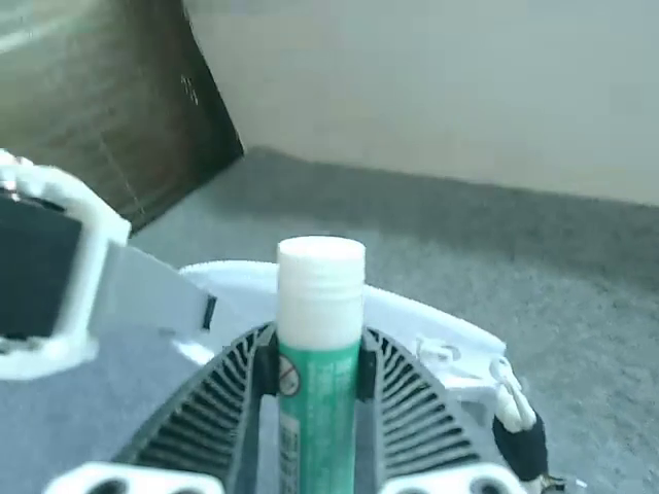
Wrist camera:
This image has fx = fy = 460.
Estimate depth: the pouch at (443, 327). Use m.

Roughly 0.160 meters from the viewpoint.

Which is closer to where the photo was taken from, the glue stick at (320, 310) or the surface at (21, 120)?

The glue stick at (320, 310).

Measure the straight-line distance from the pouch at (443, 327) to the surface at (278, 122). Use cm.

Around 55.8 centimeters, point to point.

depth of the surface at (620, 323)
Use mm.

Approximately 335 millimeters.

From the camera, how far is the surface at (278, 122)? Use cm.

Roughly 66.3 centimeters from the viewpoint.

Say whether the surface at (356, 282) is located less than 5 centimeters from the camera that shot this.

no

